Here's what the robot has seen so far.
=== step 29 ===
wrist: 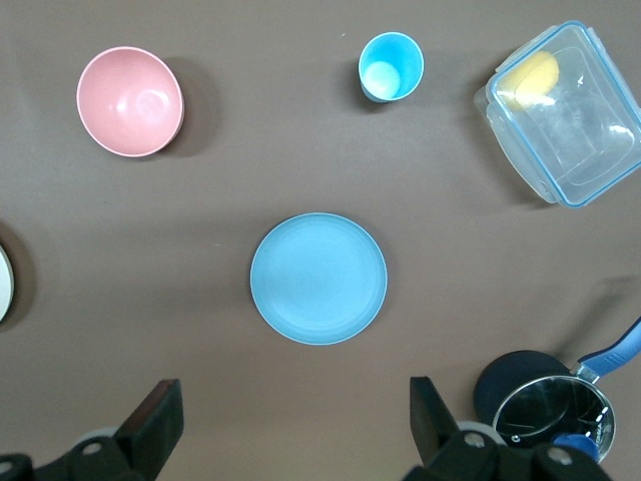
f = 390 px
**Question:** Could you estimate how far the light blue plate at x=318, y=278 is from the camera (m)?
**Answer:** about 0.590 metres

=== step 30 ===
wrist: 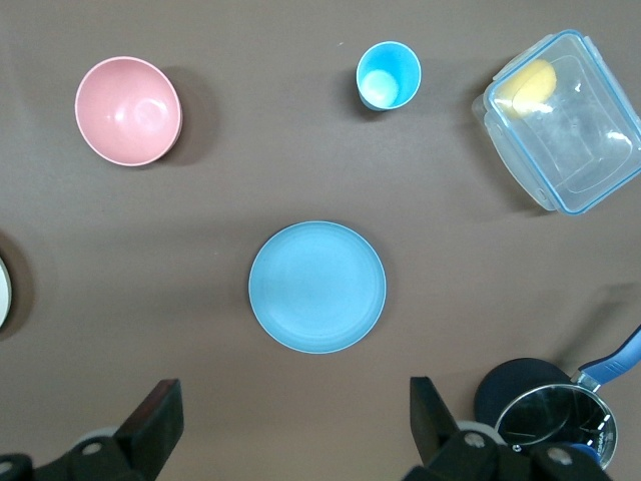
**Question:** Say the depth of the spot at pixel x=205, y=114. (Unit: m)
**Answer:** about 0.552 metres

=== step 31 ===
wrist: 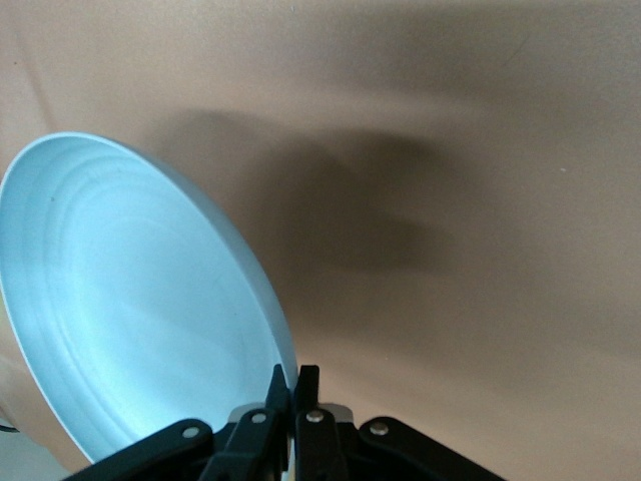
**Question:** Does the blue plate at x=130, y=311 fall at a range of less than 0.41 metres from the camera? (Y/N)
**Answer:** Y

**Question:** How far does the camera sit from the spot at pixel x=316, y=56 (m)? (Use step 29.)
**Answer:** about 0.538 metres

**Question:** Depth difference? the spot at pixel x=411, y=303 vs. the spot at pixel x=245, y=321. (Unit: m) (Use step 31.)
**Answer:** about 0.064 metres

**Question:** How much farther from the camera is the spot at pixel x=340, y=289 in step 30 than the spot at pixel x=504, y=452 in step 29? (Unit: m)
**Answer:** 0.483 metres

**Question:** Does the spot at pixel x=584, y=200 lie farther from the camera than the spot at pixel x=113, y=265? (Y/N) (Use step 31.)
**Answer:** N

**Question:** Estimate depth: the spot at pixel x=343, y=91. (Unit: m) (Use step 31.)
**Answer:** about 0.206 metres

